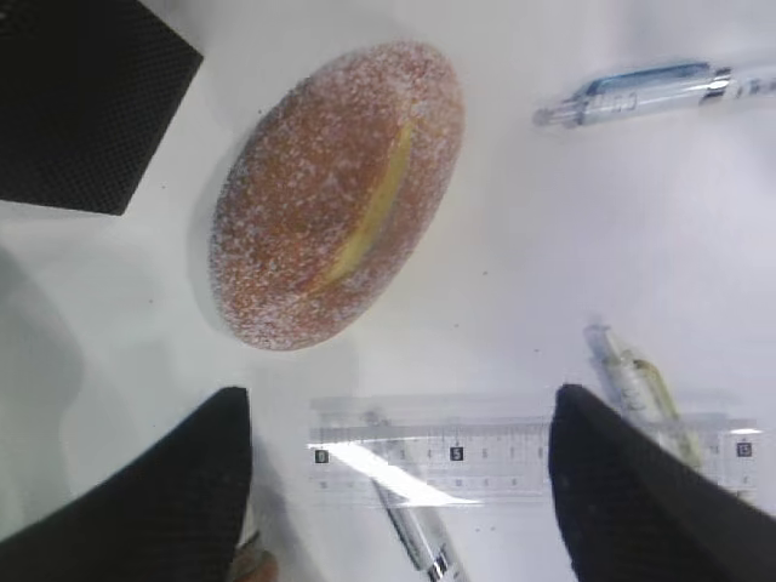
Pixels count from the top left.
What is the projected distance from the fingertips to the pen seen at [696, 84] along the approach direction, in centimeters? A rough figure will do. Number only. 12
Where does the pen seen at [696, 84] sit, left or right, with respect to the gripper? right
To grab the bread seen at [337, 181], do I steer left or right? left
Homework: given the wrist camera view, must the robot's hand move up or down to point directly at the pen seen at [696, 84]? up
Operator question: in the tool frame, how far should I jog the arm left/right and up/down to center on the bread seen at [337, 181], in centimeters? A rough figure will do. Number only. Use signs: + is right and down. (-2, -4)
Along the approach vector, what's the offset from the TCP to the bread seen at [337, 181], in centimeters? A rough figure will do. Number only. 6
